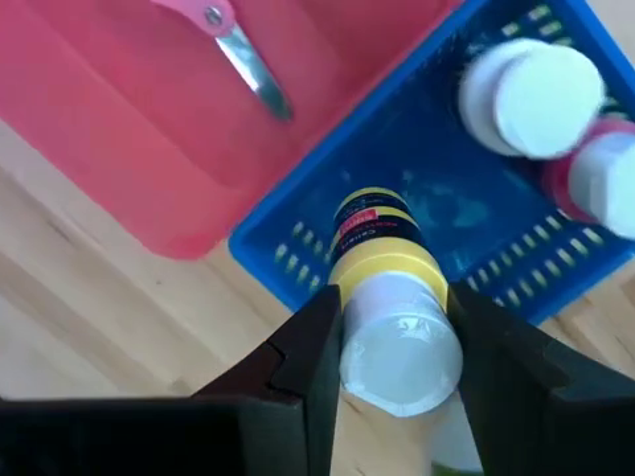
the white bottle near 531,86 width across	2.7 cm
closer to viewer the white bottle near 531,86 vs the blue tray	the white bottle
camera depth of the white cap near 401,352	9.1 cm
